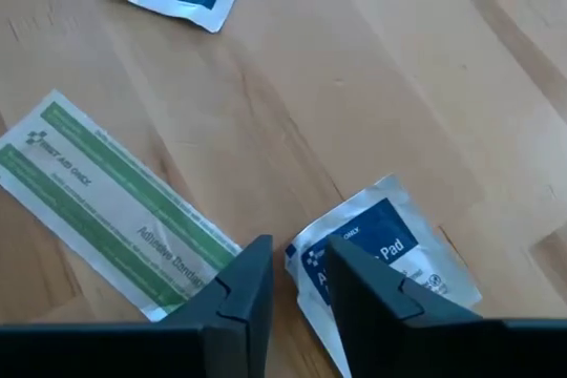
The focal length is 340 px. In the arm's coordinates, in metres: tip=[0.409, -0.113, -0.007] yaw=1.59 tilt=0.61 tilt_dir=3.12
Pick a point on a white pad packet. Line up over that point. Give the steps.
White pad packet: at (400, 222)
Where the gripper would land: (303, 249)
Gap right in the image: about 0.035 m
Gap up in the image: about 0.009 m
Image right, in the arm's axes = (cos(yaw), sin(yaw)) = (cos(1.59), sin(1.59)) = (-0.019, 1.000)
Image up, in the arm's axes = (-sin(yaw), cos(yaw)) = (-1.000, -0.019)
Move = gap right * image right + gap up * image up = 0.035 * (-0.019, 1.000) + 0.009 * (-1.000, -0.019) = (-0.010, 0.035) m
Goal = tip + move = (0.409, -0.113) + (-0.010, 0.035) = (0.399, -0.078) m
Distance to move = sqrt((-0.010)^2 + 0.035^2) = 0.036 m
Lined up before the move (within 0.02 m)? 0.036 >= 0.02, so no
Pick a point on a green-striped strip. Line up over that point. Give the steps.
Green-striped strip: at (107, 204)
Where the gripper would land: (303, 249)
Gap right in the image: about -0.065 m
Gap up in the image: about 0.014 m
Image right, in the arm's axes = (cos(yaw), sin(yaw)) = (cos(1.59), sin(1.59)) = (-0.019, 1.000)
Image up, in the arm's axes = (-sin(yaw), cos(yaw)) = (-1.000, -0.019)
Move = gap right * image right + gap up * image up = -0.065 * (-0.019, 1.000) + 0.014 * (-1.000, -0.019) = (-0.013, -0.065) m
Goal = tip + move = (0.409, -0.113) + (-0.013, -0.065) = (0.396, -0.178) m
Distance to move = sqrt((-0.013)^2 + (-0.065)^2) = 0.066 m
Lined up before the move (within 0.02 m)? 0.066 >= 0.02, so no
